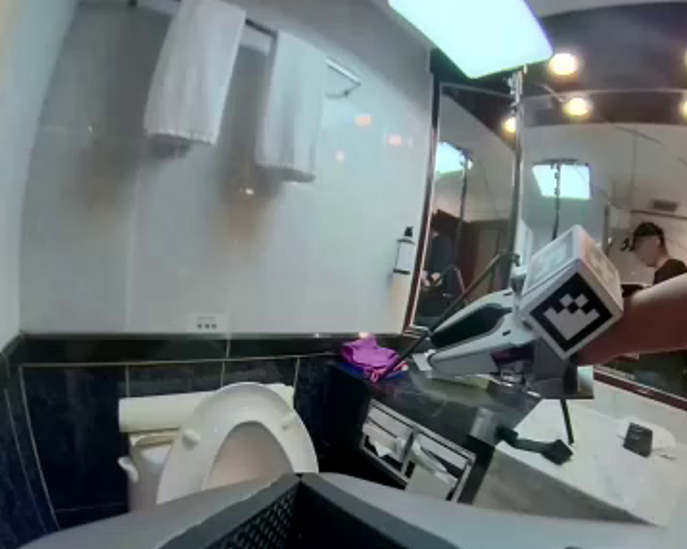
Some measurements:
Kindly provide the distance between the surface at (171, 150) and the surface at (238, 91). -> ~22.6 cm
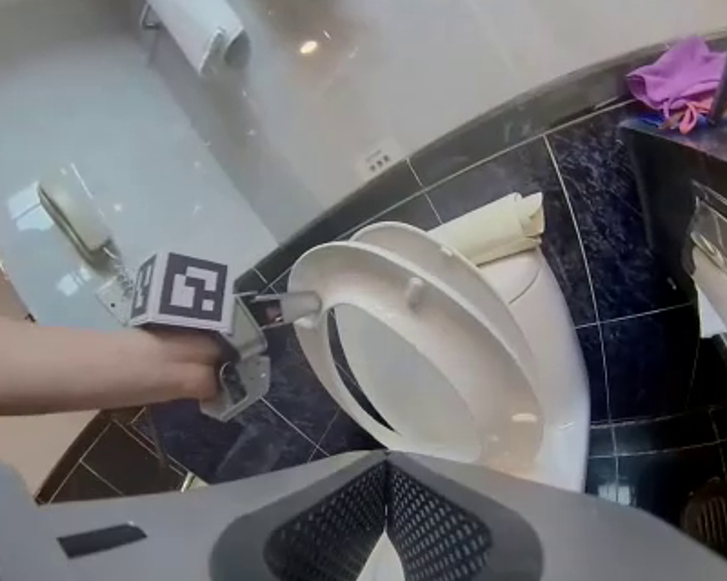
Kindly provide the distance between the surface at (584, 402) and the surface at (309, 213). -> ~73.0 cm
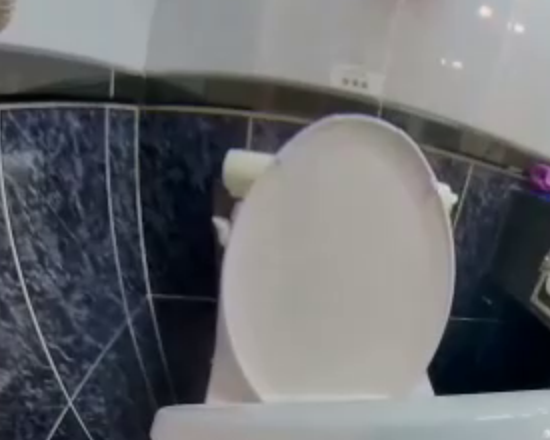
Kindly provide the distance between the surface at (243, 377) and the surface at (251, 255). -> ~19.1 cm
